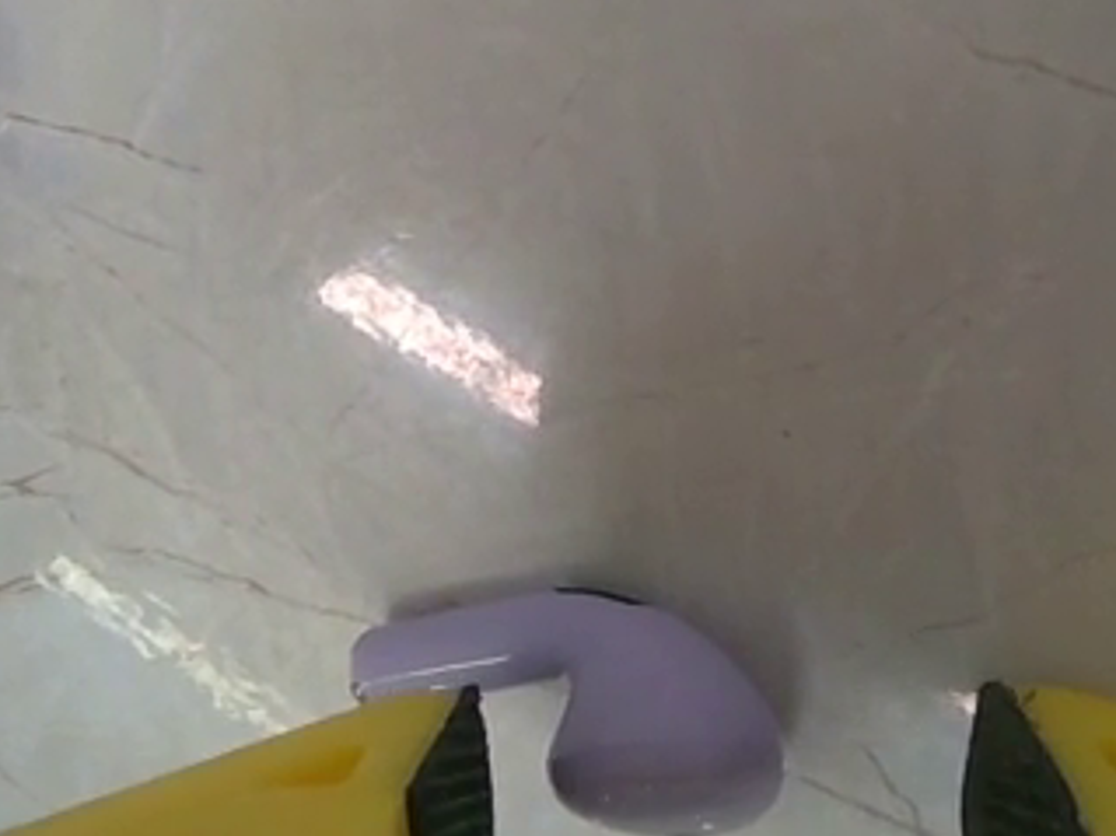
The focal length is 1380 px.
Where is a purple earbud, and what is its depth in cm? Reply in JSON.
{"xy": [666, 746], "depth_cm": 9.2}
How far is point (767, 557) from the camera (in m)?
0.094
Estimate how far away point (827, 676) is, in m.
0.095
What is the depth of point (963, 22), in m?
0.081
